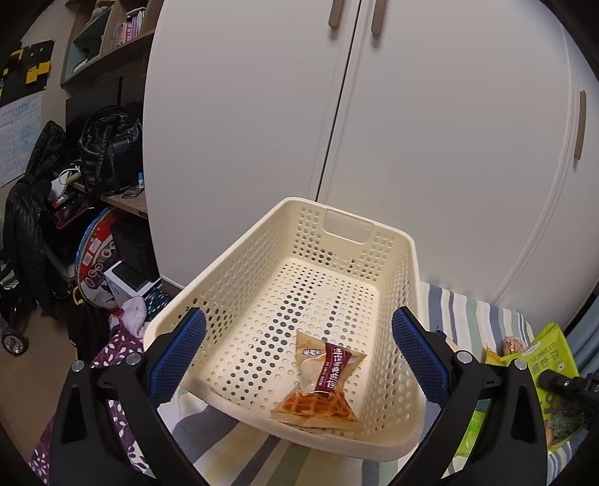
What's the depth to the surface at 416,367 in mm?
78
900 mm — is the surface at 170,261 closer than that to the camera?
Yes.
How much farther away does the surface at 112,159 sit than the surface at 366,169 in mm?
223
